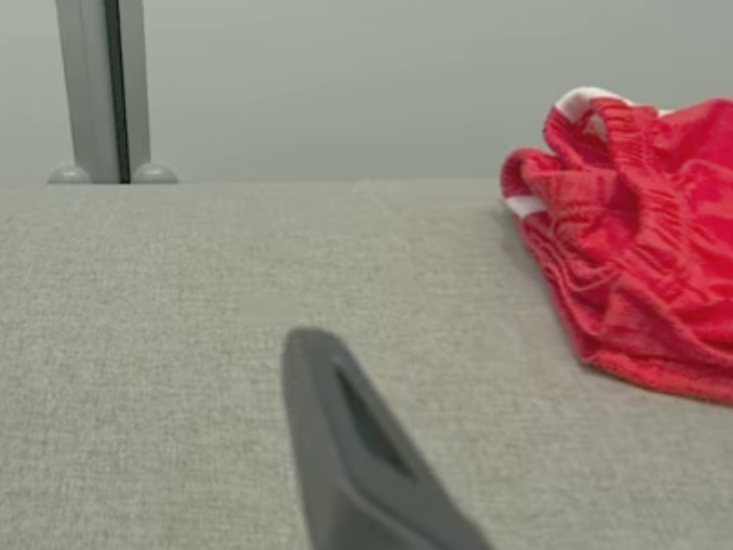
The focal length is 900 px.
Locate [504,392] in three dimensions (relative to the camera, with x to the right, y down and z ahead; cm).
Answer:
(4.0, 3.5, 28.8)

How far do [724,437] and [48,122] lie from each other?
1.785 ft

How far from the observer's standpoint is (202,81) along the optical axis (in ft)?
2.198

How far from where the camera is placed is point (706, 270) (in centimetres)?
32.3

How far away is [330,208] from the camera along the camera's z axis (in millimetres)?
408

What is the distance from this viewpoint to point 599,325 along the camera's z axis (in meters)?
0.301

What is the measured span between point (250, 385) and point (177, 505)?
5.5 centimetres

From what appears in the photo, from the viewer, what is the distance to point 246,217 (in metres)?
0.390

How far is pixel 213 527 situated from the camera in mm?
225

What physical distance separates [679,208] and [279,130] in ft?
1.346

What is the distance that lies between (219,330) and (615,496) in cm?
12.7

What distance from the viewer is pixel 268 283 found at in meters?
0.332

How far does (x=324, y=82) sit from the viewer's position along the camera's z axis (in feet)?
2.230

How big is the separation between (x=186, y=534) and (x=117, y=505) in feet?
0.069

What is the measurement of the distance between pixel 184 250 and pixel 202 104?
35.4cm

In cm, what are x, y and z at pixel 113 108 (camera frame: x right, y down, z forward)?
(-19.6, -13.4, 68.2)

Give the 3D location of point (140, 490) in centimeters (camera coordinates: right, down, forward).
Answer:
(-6.0, 5.8, 23.2)

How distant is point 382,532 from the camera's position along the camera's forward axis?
0.080 metres
